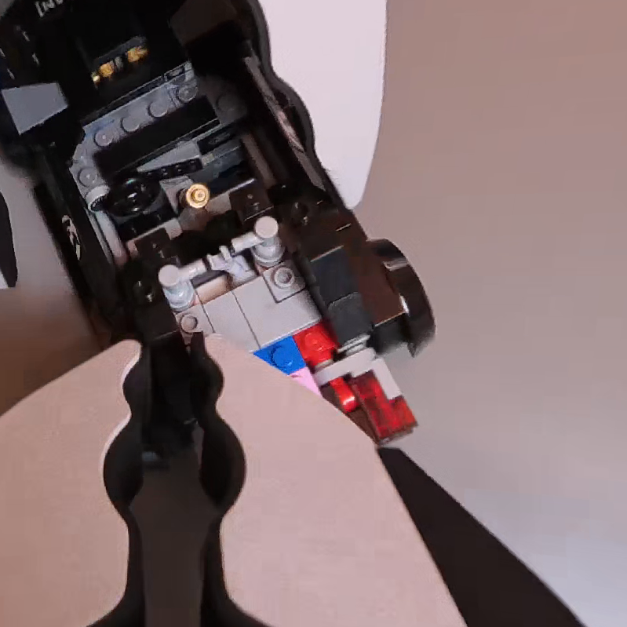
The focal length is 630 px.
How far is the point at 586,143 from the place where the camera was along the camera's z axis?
19.2 centimetres

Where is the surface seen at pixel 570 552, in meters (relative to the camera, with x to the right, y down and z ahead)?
(0.058, 0.058, 0.162)

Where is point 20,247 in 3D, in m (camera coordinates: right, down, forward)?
(-0.091, -0.020, 0.183)

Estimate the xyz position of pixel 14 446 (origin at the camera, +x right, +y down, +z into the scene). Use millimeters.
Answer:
(-45, 20, 86)

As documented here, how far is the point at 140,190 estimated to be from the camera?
0.16 metres

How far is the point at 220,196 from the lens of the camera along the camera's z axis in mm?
166

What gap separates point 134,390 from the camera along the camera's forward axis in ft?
0.35

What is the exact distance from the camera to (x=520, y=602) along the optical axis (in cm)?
7.6

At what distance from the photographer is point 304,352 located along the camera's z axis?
151mm

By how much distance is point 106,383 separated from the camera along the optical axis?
0.342ft

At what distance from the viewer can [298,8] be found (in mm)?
126

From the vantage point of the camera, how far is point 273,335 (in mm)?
151
